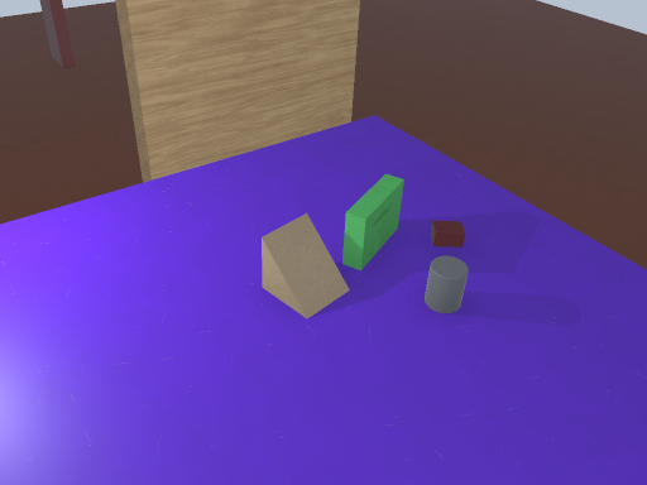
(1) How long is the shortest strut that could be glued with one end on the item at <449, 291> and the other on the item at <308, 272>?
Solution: 9.9 cm
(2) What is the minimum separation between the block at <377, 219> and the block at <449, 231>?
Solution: 5.0 cm
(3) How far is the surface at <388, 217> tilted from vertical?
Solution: 1 degree
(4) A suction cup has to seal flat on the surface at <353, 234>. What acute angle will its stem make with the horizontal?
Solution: 0 degrees
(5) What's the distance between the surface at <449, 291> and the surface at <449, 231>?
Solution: 15.0 cm
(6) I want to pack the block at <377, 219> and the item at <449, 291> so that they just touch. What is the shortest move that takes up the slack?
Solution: 9.6 cm
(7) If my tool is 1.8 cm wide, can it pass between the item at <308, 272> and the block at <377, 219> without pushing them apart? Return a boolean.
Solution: True
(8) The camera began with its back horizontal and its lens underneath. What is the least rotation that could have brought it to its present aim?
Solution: 54 degrees
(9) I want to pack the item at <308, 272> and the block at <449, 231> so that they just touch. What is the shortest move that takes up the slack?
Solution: 16.3 cm
